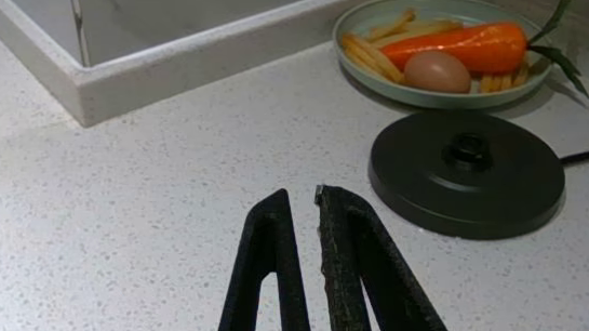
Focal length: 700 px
Prompt: Estimate the camera's range to the spot at pixel 288,169. Give it in inches. Reply in plain English.
Response: That's 21.4 in.

Prompt: Does the spot at pixel 254,23 or the spot at pixel 553,254 sit farther from the camera? Reply in plain English.
Response: The spot at pixel 254,23 lies farther out.

Prompt: Could you work out the distance between the spot at pixel 553,254 and the spot at pixel 254,23, in inches? Reply in plain English.
Response: I'd say 13.3 in.

